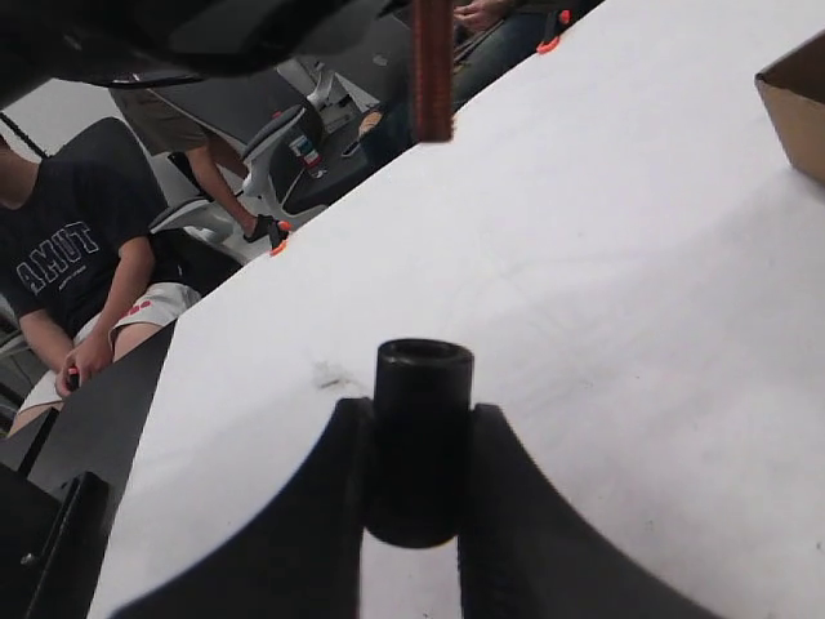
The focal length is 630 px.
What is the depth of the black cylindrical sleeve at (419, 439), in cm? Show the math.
True size ≈ 3.8 cm
Edge pixels: (410, 548), (428, 339)
Apparent size = sqrt((428 - 410)^2 + (548 - 339)^2) = 210 px
Distance from the camera = focal length * true size / apparent size = 630 * 3.8 / 210 = 11.4 cm
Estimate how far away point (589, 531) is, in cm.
8.1
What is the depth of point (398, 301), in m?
0.412
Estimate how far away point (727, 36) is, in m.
0.393
